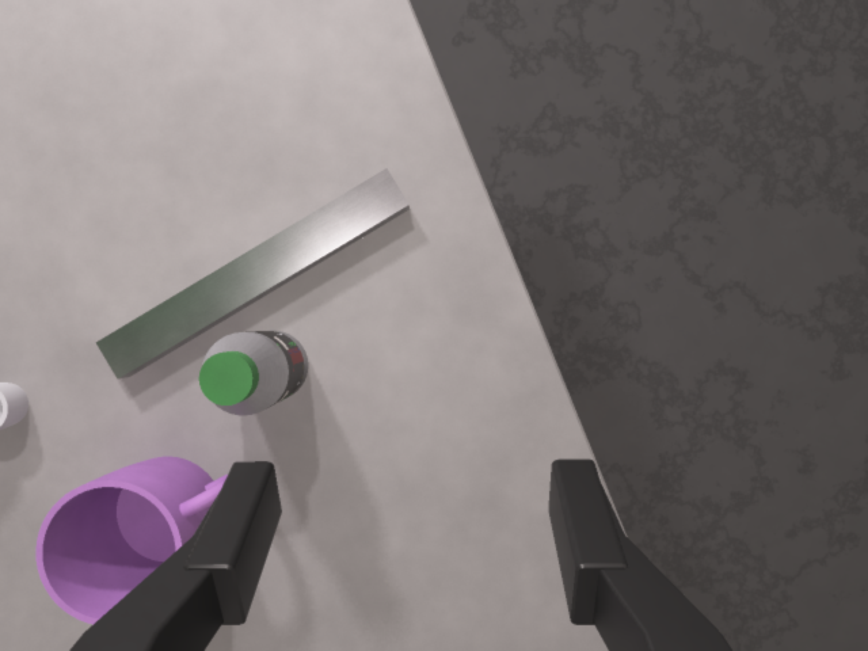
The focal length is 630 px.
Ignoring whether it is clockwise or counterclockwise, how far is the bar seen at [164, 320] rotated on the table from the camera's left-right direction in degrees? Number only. 31
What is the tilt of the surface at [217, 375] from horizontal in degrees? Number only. 0
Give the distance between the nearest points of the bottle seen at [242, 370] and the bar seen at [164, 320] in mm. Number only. 21
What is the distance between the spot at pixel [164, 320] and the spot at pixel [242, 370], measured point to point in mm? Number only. 121
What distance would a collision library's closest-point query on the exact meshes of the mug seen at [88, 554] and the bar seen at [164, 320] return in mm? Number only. 59
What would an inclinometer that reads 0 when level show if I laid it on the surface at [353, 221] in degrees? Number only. 0
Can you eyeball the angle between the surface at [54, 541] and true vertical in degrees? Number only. 0
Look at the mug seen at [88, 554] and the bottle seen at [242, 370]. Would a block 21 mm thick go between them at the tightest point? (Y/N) Y
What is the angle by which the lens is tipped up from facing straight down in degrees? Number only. 0
